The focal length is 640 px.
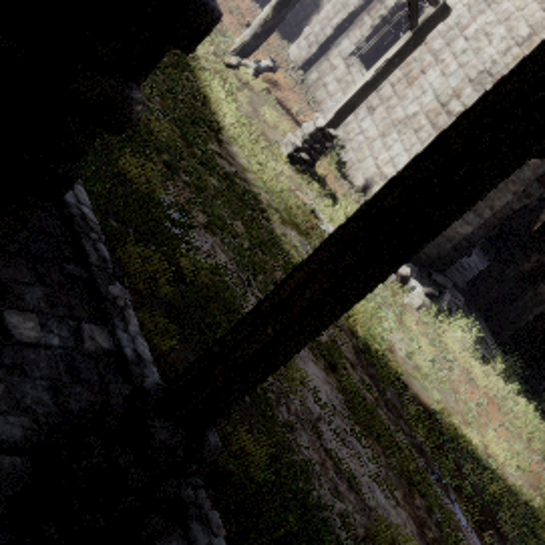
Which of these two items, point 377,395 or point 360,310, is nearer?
point 377,395

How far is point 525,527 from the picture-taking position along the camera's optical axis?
11477 millimetres

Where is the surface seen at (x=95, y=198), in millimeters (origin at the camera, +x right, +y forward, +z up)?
(-2189, 9342, 848)

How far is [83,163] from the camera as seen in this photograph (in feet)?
29.5

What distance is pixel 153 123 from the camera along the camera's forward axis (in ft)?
40.3

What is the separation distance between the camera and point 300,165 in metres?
16.2

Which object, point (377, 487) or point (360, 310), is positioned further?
point (360, 310)

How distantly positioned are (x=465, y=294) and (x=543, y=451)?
5366 millimetres

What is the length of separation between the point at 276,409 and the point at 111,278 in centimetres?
298

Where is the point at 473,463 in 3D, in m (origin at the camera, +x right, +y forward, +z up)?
(3.92, 11.82, -3.73)

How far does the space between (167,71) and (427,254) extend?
7.28 meters

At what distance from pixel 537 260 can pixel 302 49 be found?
1095cm

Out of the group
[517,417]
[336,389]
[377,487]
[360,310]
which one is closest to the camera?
[377,487]

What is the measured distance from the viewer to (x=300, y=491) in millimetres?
7880

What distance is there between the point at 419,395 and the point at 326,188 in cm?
663

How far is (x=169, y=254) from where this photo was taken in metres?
9.67

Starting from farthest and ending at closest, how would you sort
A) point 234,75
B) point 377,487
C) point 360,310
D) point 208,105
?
point 234,75 → point 208,105 → point 360,310 → point 377,487

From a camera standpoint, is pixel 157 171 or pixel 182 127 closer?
pixel 157 171

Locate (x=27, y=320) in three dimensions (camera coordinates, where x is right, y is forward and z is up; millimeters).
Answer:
(-1970, 5865, -464)

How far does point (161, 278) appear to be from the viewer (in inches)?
348

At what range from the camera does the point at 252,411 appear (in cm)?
842

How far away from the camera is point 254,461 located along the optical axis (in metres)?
7.50

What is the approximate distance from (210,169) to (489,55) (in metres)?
9.20
